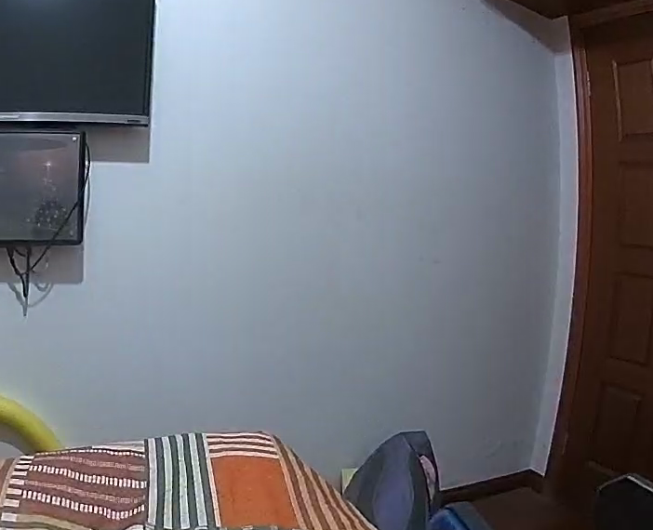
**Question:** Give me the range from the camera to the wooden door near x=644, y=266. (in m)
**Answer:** 1.972 m.

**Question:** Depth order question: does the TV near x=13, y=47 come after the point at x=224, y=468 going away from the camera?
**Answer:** Yes.

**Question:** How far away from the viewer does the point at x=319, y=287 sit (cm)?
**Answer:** 174.3 cm.

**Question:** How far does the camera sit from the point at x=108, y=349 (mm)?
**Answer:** 1435 mm.

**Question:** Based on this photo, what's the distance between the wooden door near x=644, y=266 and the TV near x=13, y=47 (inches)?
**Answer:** 86.1 in.

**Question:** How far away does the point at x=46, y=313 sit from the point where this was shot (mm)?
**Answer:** 1350 mm.

